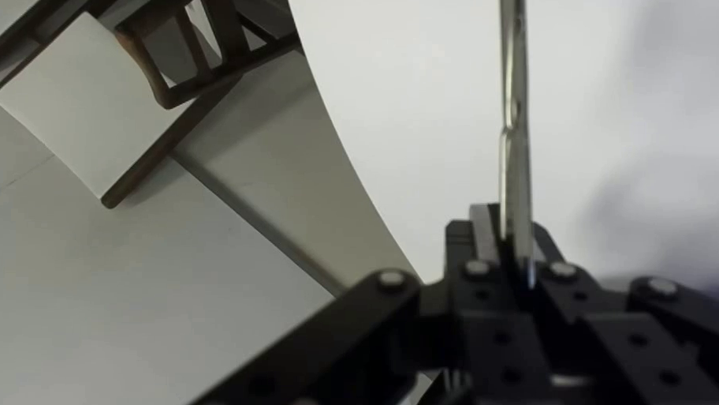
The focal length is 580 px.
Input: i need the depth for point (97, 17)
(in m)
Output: Approx. 1.5 m
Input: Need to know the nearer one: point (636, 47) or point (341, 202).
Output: Point (636, 47)
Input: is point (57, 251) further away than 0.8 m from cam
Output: Yes
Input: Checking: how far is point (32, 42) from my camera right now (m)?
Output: Approx. 1.6 m
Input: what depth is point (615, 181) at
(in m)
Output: Approx. 0.3 m
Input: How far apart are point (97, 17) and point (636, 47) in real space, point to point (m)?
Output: Approx. 1.5 m
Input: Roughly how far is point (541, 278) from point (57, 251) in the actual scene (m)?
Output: Approx. 1.4 m
